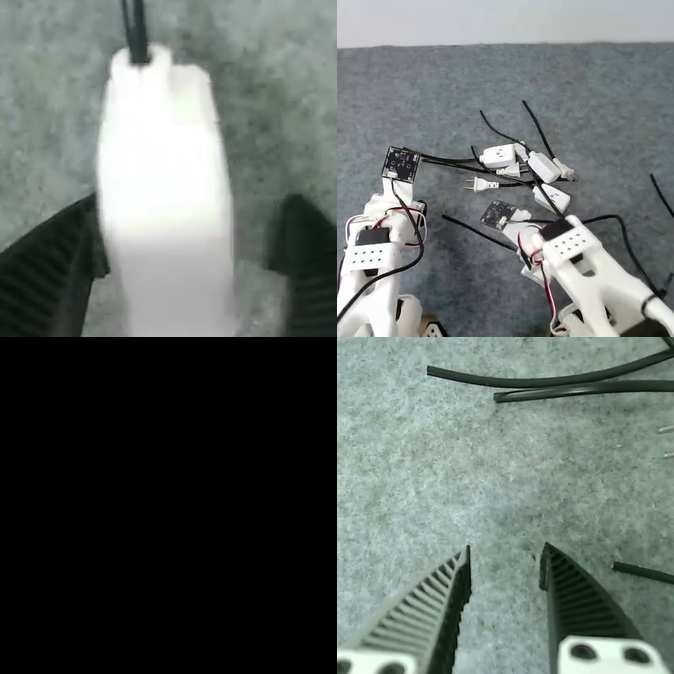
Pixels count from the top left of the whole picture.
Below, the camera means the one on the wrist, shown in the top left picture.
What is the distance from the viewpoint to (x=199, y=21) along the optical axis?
0.331ft

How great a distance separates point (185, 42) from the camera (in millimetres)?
103

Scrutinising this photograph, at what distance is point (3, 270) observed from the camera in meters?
0.10

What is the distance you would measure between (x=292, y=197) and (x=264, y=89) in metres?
0.03

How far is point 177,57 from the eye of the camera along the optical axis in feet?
0.34

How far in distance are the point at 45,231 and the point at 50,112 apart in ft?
0.08

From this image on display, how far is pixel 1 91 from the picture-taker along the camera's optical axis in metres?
0.11

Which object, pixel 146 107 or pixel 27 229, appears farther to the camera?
pixel 27 229

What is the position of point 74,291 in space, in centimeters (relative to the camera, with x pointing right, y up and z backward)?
(-1.7, -2.2, -10.2)

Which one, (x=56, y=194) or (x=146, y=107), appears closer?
(x=146, y=107)

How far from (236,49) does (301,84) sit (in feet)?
0.05

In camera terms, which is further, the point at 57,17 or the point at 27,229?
the point at 27,229

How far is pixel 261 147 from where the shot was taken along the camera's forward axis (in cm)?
11.5

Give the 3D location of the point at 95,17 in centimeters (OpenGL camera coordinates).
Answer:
(-1.4, 2.8, -10.1)

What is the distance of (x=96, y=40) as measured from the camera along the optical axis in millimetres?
103

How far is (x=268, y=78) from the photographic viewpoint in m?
0.11
